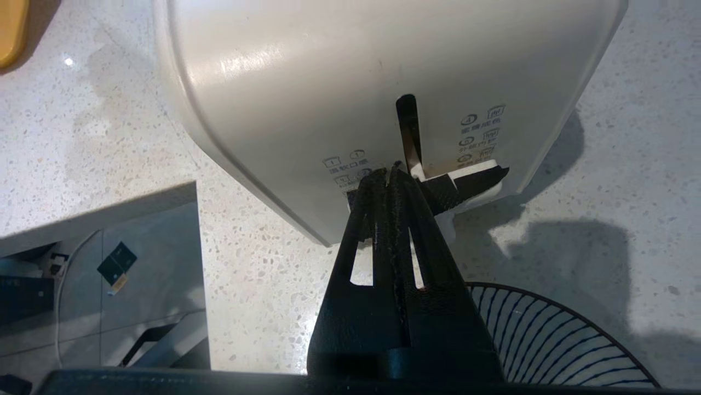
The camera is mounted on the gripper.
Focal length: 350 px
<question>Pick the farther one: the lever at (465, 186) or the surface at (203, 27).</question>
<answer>the lever at (465, 186)</answer>
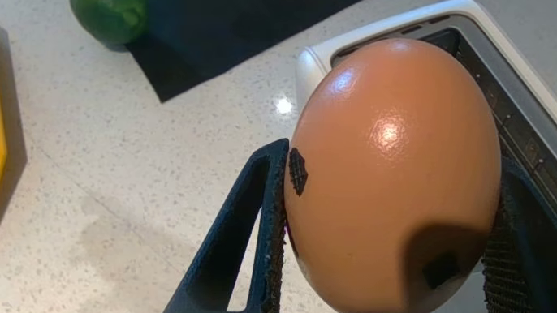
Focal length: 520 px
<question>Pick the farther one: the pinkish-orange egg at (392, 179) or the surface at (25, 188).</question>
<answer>the surface at (25, 188)</answer>
